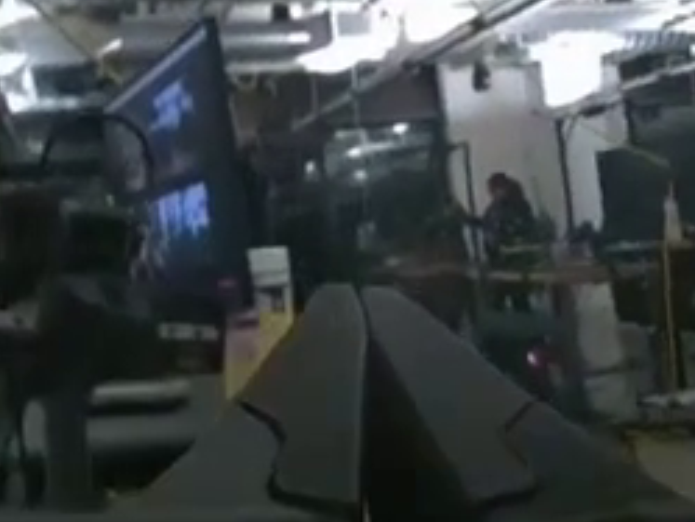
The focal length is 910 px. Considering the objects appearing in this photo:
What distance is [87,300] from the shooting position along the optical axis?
0.557 metres

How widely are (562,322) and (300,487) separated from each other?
566.1 centimetres

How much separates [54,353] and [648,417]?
4.978 m

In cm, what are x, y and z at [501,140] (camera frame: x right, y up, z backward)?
(93.8, 75.1, -564.9)

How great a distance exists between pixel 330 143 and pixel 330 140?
0.019 m

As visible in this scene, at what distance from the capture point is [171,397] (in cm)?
129.0

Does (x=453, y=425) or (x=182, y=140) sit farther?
(x=182, y=140)

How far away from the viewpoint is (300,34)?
5.767 meters

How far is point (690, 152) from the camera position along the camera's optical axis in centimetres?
550.0

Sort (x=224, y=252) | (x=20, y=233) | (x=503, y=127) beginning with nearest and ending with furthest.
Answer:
(x=20, y=233) < (x=224, y=252) < (x=503, y=127)

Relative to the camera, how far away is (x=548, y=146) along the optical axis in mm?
5610

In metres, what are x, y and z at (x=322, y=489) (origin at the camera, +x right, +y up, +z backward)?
(-0.002, -0.015, -0.063)

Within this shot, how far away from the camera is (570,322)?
5.568 m

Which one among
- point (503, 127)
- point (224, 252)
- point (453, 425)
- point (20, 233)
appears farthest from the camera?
point (503, 127)

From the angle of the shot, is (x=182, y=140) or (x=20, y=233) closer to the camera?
(x=20, y=233)

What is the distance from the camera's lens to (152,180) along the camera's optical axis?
4.598ft

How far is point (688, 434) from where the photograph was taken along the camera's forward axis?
16.405 ft

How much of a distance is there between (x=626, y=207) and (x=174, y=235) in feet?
15.110

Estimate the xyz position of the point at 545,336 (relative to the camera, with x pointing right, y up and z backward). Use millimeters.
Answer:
(1170, -435, -5587)

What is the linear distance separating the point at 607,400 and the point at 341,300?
5.628 metres

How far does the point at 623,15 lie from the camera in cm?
552.1

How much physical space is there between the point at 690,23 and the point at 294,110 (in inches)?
96.47
